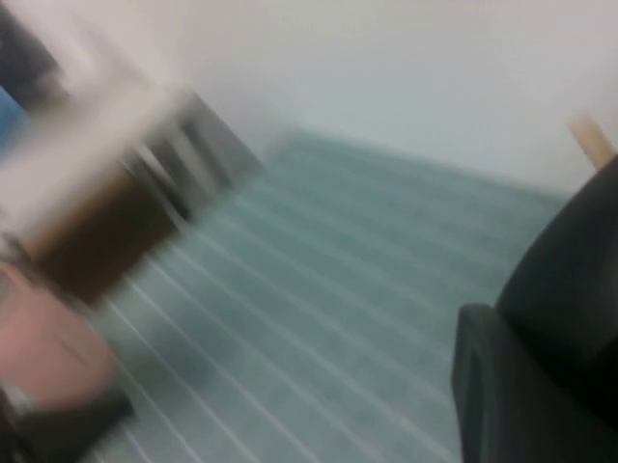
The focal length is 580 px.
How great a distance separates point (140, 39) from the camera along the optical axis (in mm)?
791

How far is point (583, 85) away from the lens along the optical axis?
378 millimetres

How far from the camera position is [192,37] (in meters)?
0.69

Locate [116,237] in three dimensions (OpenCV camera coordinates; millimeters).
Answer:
(-303, -1, 959)

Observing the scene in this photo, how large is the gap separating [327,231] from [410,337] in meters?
0.16

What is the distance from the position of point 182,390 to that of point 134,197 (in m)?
0.50

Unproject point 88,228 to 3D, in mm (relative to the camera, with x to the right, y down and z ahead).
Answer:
(-336, -16, 925)

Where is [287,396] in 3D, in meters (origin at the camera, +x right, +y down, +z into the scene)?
(-0.011, 0.130, 0.478)

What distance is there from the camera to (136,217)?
3.181 feet

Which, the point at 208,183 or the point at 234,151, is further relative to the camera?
the point at 208,183

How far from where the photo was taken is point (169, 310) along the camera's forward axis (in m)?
0.61

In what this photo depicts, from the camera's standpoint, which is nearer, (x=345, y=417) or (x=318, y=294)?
(x=345, y=417)

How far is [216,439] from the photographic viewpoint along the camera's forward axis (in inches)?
18.88

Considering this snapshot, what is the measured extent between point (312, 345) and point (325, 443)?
8.8 cm

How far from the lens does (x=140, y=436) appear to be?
20.17 inches

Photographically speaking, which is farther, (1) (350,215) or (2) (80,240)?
(2) (80,240)

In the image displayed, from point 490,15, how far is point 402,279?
0.732ft

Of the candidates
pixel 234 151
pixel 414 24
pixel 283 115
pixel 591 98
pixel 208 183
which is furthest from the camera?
pixel 208 183

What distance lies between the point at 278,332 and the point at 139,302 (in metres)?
0.19

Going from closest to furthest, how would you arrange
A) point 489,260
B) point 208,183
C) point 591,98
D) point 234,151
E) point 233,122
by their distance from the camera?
1. point 591,98
2. point 489,260
3. point 233,122
4. point 234,151
5. point 208,183

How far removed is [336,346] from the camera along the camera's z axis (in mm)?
490

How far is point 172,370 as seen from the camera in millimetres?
551

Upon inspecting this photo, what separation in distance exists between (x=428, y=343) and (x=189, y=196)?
0.62 m
